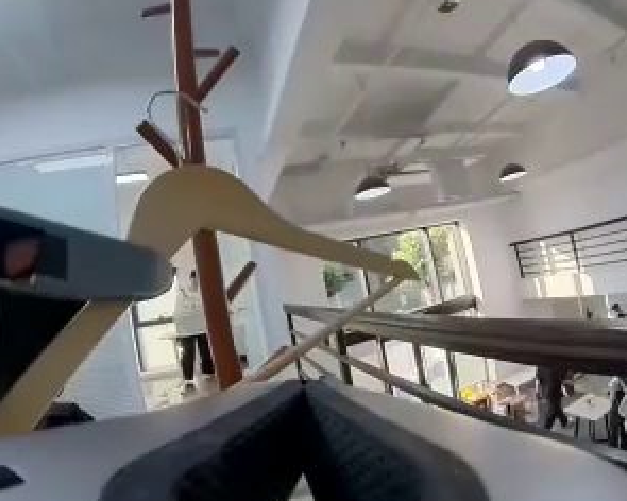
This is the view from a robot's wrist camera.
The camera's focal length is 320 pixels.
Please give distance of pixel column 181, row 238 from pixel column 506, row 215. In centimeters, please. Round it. 754 centimeters
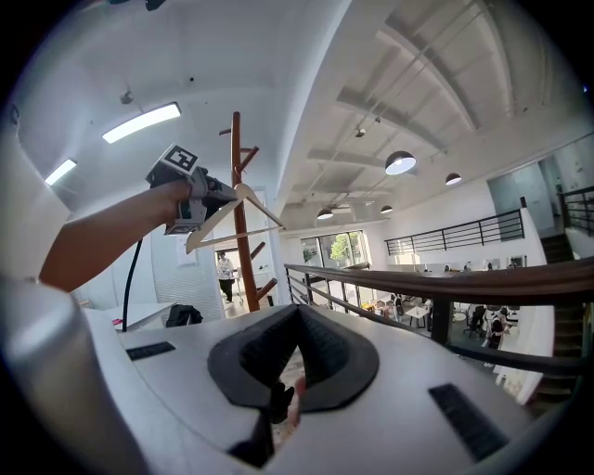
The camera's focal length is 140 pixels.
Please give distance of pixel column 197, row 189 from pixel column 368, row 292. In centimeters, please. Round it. 755 centimeters
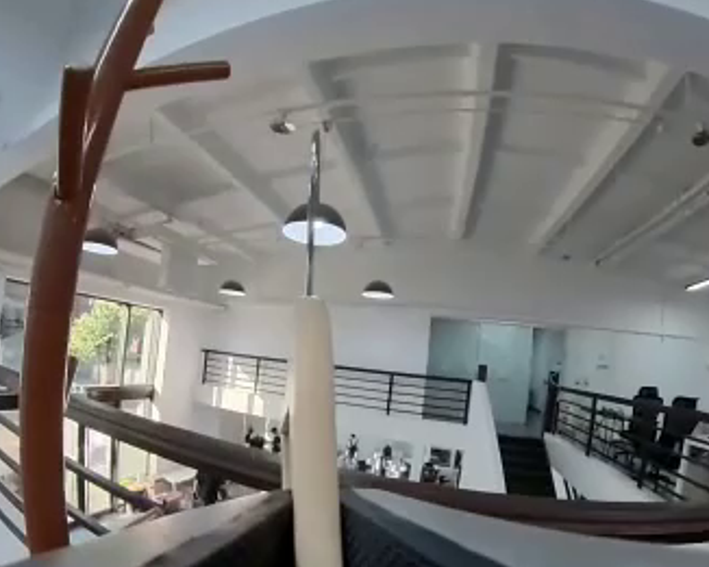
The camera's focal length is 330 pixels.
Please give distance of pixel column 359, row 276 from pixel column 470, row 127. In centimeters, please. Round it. 341 centimeters
